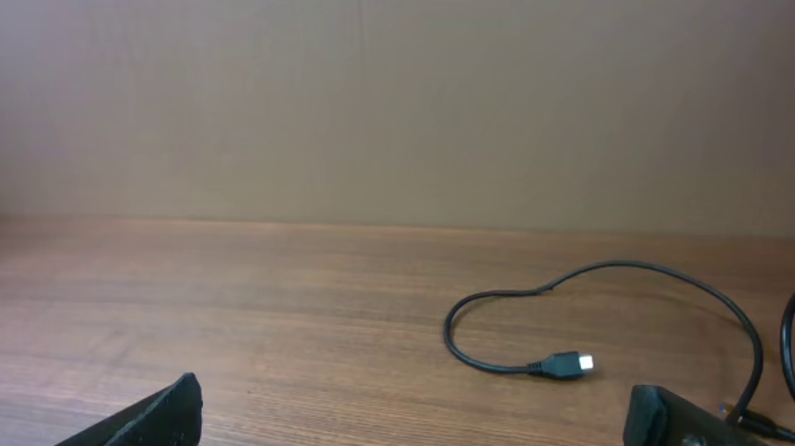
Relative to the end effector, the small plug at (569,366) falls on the right.
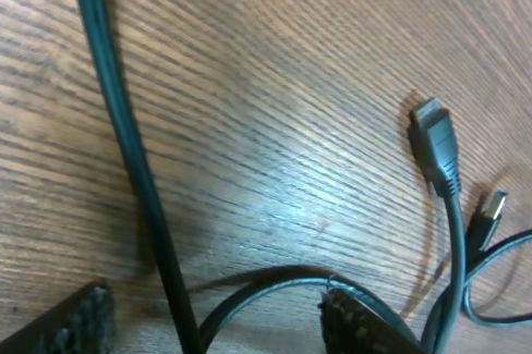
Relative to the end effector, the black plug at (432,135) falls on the right.
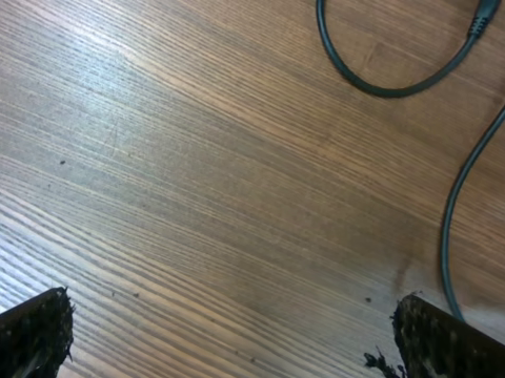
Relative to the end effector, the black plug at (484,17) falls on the right.
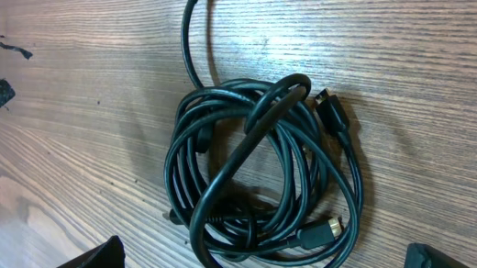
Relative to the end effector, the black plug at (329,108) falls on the right.
